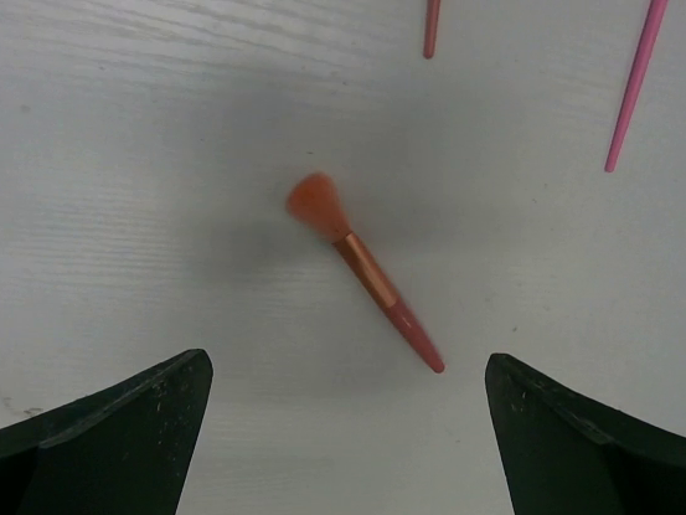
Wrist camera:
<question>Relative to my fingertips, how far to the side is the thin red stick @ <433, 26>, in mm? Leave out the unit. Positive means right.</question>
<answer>+31</answer>
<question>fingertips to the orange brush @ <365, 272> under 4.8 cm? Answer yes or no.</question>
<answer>no</answer>
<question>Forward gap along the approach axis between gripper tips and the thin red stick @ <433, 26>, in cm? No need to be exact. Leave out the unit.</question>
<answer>12</answer>
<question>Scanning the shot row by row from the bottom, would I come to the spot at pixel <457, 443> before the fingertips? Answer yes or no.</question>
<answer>yes</answer>
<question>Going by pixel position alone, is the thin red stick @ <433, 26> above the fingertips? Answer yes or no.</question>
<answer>yes</answer>
